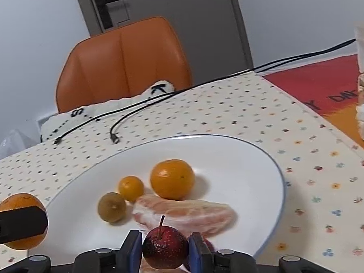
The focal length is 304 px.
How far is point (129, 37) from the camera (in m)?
0.925
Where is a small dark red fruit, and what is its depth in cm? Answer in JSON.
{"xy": [164, 246], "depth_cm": 12.7}
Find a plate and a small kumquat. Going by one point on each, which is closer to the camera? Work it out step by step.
Plate: at (256, 162), depth ≈ 24.2 cm
Small kumquat: at (131, 187), depth ≈ 28.0 cm
Depths: 24.2 < 28.0
Closer to the camera: plate
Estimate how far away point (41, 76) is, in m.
1.651
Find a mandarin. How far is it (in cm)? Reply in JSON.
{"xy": [172, 179], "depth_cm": 26.0}
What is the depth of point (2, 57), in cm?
155.1
